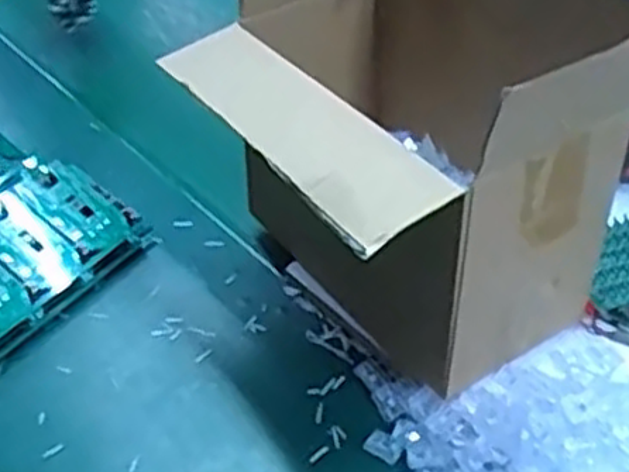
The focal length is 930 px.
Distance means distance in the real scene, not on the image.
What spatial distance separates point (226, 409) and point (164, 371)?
49mm

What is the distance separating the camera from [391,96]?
0.733m

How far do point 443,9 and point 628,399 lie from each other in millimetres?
285

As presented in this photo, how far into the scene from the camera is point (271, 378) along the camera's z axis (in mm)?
618

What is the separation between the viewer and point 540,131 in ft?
1.587

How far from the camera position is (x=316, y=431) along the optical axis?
0.587 metres

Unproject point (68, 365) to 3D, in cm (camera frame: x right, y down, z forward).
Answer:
(-16.3, 8.5, 61.4)

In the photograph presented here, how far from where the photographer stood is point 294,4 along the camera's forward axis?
2.049 ft

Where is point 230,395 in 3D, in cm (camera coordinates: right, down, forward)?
(-5.5, 10.3, 61.1)

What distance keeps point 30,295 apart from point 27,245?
0.041 m

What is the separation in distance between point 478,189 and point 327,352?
0.647ft

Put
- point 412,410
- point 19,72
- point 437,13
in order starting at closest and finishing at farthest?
point 412,410 → point 437,13 → point 19,72

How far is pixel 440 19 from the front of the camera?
660 millimetres

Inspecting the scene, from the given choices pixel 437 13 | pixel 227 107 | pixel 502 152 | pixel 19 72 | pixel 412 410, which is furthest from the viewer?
pixel 19 72

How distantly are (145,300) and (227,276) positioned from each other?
6.1 cm

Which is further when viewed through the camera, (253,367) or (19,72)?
(19,72)

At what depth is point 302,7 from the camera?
24.83 inches

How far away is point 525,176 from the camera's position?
1.650 ft

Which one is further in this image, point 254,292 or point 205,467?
point 254,292

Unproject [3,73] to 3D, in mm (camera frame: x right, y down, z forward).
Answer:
(-302, -157, 887)

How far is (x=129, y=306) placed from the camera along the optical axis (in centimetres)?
65.2

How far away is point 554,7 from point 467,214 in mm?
158

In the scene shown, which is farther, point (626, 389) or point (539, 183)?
point (626, 389)
